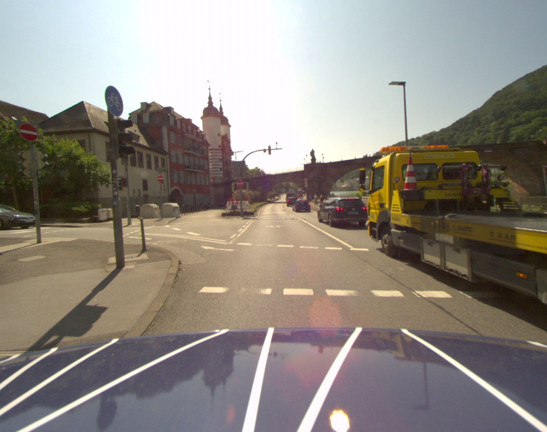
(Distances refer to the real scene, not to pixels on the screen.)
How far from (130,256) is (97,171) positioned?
20.7 metres

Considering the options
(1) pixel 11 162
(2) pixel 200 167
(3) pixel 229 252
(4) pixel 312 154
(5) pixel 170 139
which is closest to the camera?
(3) pixel 229 252

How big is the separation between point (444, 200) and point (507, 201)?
1.11 metres

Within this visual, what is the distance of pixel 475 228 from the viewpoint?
4.82 m

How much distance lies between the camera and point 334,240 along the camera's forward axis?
9.72m

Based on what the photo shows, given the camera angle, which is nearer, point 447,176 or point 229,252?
point 447,176

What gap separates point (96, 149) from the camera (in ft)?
90.1

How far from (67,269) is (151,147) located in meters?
38.8

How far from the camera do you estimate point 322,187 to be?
66.2m

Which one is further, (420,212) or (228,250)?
(228,250)

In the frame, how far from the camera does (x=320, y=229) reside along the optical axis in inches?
528

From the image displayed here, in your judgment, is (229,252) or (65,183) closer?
(229,252)

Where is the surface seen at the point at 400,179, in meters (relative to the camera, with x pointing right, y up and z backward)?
(2.82, 0.81, -5.71)

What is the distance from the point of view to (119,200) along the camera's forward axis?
31200 millimetres

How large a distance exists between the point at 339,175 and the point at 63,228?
59545mm

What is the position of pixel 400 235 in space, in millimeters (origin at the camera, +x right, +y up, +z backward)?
(2739, -414, -5654)

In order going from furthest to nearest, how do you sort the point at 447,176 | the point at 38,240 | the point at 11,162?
the point at 11,162 > the point at 38,240 > the point at 447,176

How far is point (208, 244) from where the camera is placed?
9.42 meters

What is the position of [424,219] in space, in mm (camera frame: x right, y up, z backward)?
(3260, -70, -5644)

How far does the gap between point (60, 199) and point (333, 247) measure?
29055mm

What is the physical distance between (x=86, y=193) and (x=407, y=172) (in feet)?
105

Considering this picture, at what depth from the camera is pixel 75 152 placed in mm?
21468

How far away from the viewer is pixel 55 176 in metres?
20.7
